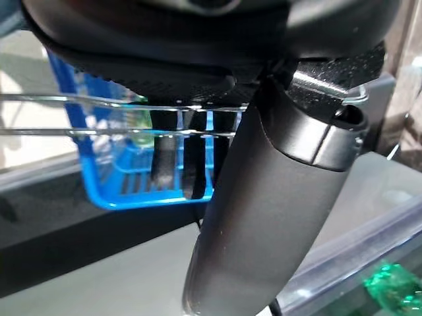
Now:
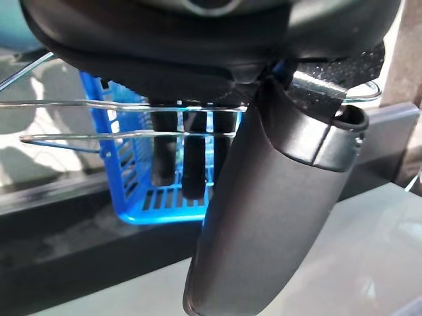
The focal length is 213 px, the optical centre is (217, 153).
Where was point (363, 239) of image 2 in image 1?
[339, 205]
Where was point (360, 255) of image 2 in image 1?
[335, 219]
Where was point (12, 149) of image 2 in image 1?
out of view
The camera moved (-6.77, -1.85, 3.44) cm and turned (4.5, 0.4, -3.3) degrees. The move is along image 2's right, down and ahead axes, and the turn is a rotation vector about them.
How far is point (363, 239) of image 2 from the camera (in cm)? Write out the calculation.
Match in image 1: (339, 205)
Lens distortion: small
Corrected for the turn = (339, 205) rotated by (-4.5, -0.4, 3.3) degrees = (336, 230)
Parallax in x = 336 - 363 = -27 px
Pixels from centre = 336 - 217 = 119 px
Depth = (focal length × move right - pixels from centre × move ahead) / parallax = (213 × (-6.77) - 119 × 3.44) / (-27) = (-1442.01 - 409.36) / (-27) = -1851.37 / (-27) = 68.6 cm
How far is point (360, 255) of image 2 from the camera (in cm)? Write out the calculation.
Match in image 1: (335, 219)
Lens distortion: small
Corrected for the turn = (335, 219) rotated by (-4.5, -0.4, 3.3) degrees = (332, 244)
Parallax in x = 332 - 360 = -28 px
Pixels from centre = 332 - 217 = 115 px
Depth = (focal length × move right - pixels from centre × move ahead) / parallax = (213 × (-6.77) - 115 × 3.44) / (-28) = (-1442.01 - 395.6) / (-28) = -1837.61 / (-28) = 65.6 cm
